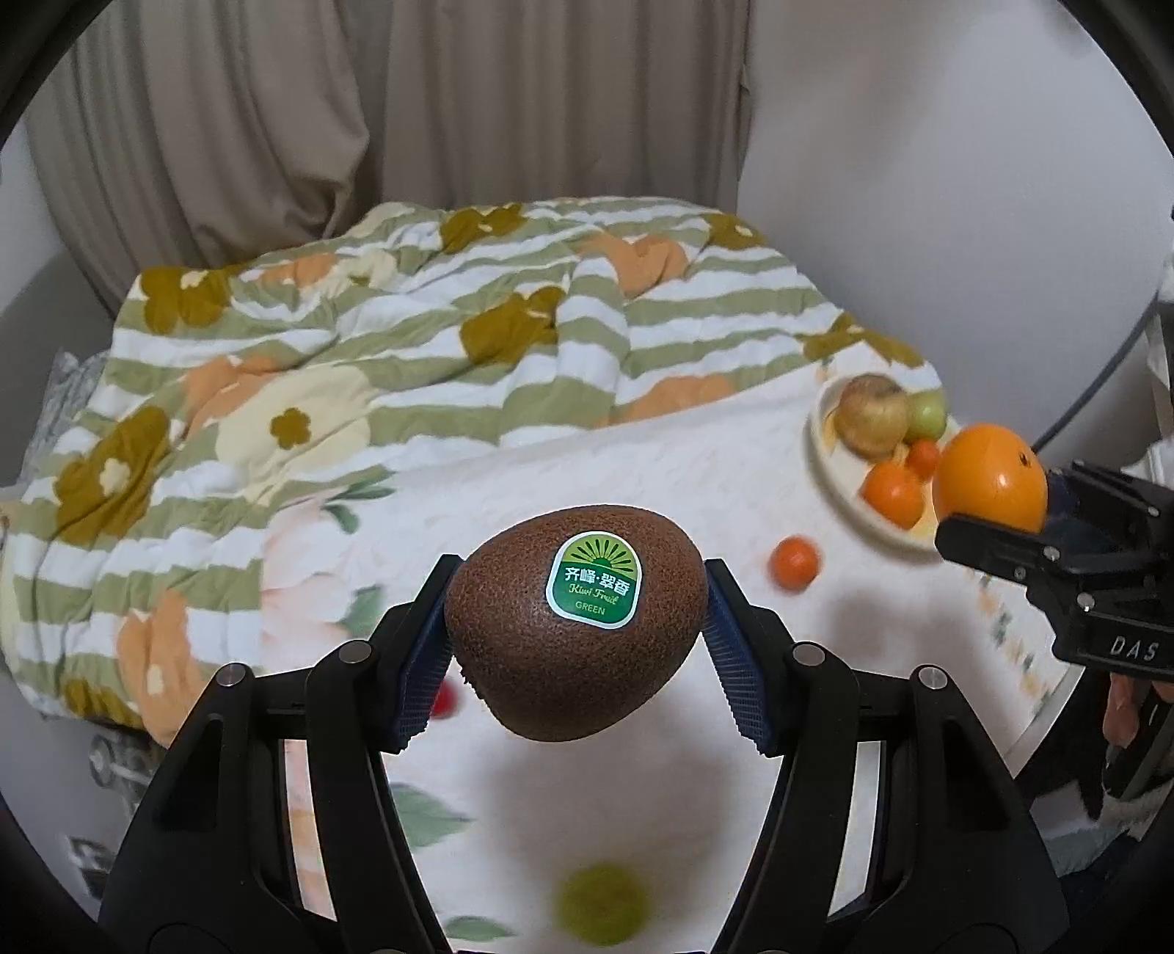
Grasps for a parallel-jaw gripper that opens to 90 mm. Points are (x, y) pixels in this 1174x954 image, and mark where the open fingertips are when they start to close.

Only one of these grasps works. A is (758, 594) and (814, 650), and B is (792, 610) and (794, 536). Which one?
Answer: B

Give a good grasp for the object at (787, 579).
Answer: [[762, 542], [815, 597]]

